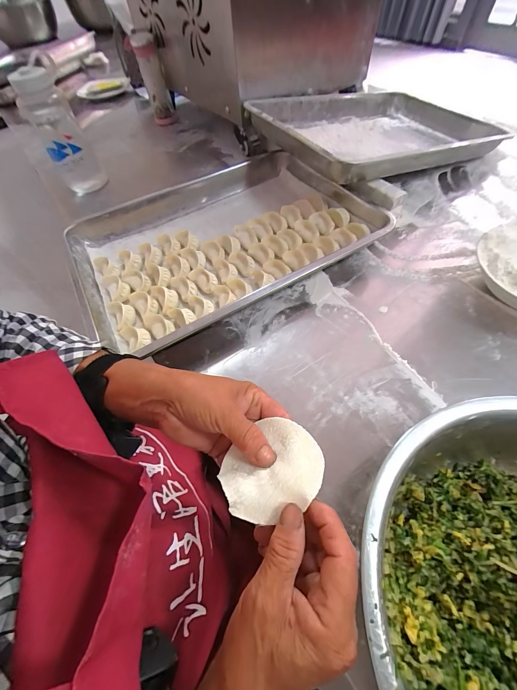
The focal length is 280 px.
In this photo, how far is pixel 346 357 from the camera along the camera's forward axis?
1.222 feet

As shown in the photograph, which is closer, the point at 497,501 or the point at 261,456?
the point at 261,456

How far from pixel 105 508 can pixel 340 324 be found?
1.110 ft

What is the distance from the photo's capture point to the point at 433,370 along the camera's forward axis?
35.5cm

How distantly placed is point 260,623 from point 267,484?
0.233 ft

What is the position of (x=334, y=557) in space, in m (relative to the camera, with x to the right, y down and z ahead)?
(0.045, 0.125, 0.166)

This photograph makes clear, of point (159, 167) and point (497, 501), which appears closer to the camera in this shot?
point (497, 501)

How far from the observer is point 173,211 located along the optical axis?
1.806ft

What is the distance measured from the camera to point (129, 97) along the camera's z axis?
88.9cm

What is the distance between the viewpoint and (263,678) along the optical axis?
145 mm

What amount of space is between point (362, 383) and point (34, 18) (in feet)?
6.592

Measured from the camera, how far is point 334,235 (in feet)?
1.554

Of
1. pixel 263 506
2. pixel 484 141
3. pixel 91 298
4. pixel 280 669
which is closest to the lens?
pixel 280 669

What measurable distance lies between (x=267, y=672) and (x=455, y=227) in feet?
2.048

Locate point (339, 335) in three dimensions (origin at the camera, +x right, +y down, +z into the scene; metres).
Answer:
(0.114, -0.013, 0.392)

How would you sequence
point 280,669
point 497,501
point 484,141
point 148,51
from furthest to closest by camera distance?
point 148,51 > point 484,141 > point 497,501 > point 280,669

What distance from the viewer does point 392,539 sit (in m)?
0.241

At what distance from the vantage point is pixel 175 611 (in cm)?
22.7

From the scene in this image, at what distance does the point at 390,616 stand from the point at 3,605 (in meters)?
0.230

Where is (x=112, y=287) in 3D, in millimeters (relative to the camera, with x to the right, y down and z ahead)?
(-235, -93, 445)

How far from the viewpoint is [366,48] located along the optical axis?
2.265 ft

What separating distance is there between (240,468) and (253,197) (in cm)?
53.8

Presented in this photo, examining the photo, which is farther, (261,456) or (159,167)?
(159,167)
